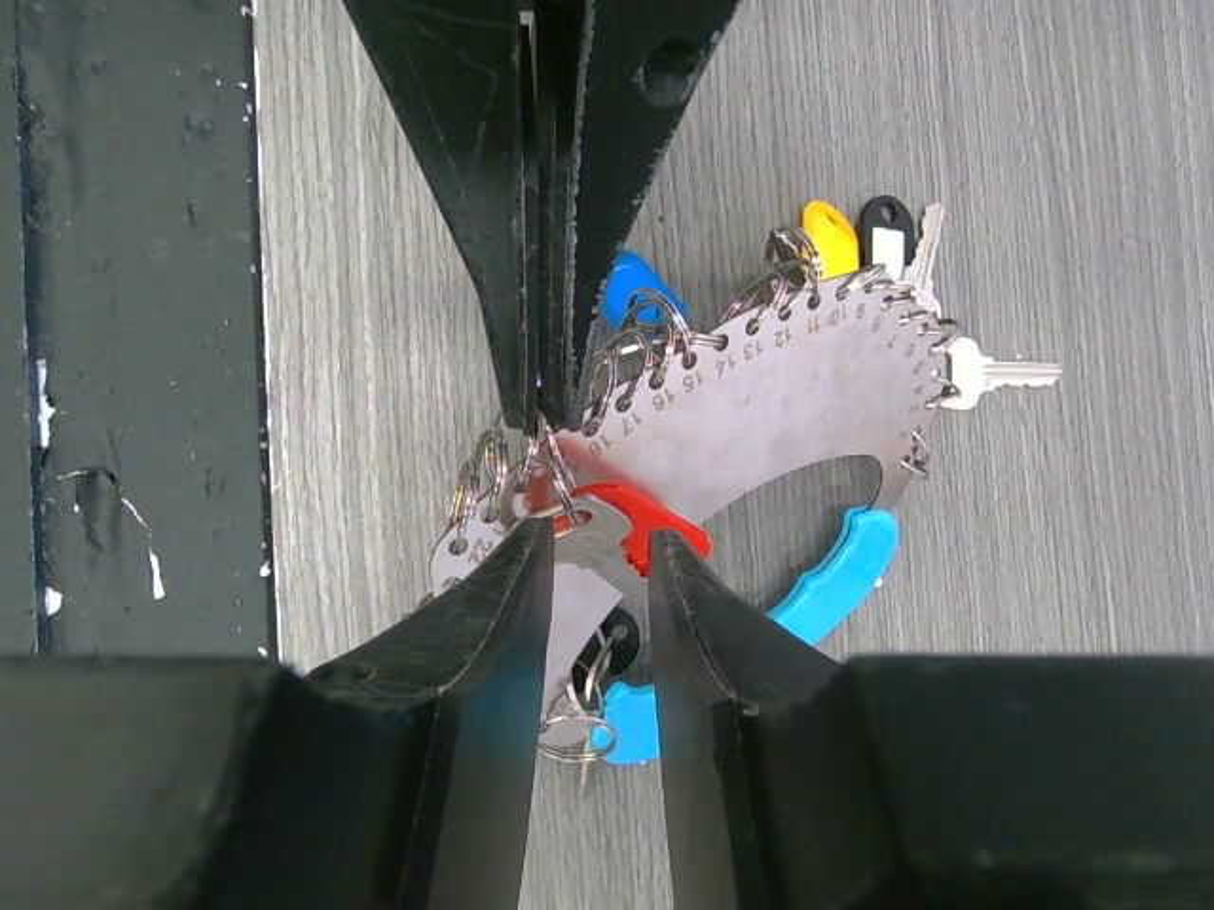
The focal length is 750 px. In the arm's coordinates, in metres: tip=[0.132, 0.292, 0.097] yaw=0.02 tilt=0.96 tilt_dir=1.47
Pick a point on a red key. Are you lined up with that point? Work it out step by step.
Red key: pixel (607, 509)
Going straight down, the gripper lands at: (584, 540)
Error right in the image ≈ 0.004 m
Error up in the image ≈ 0.007 m
Image right, in the arm's axes = (cos(yaw), sin(yaw)) = (cos(0.02), sin(0.02)) = (1.000, 0.020)
Image up, in the arm's axes = (-sin(yaw), cos(yaw)) = (-0.020, 1.000)
Move = error right * image right + error up * image up = 0.004 * (1.000, 0.020) + 0.007 * (-0.020, 1.000) = (0.004, 0.007) m
Target = tip + move = (0.132, 0.292) + (0.004, 0.007) = (0.136, 0.299) m
Length of the move = sqrt(0.004^2 + 0.007^2) = 0.008 m
Lined up (within 0.02 m)? 0.008 < 0.02, so yes
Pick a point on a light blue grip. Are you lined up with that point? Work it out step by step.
Light blue grip: pixel (845, 579)
Going straight down, the gripper lands at: (584, 540)
Error right in the image ≈ 0.091 m
Error up in the image ≈ -0.015 m
Image right, in the arm's axes = (cos(yaw), sin(yaw)) = (cos(0.02), sin(0.02)) = (1.000, 0.020)
Image up, in the arm's axes = (-sin(yaw), cos(yaw)) = (-0.020, 1.000)
Move = error right * image right + error up * image up = 0.091 * (1.000, 0.020) + (-0.015) * (-0.020, 1.000) = (0.091, -0.013) m
Target = tip + move = (0.132, 0.292) + (0.091, -0.013) = (0.223, 0.279) m
Length of the move = sqrt(0.091^2 + (-0.013)^2) = 0.092 m
Lined up (within 0.02 m)? 0.092 >= 0.02, so no
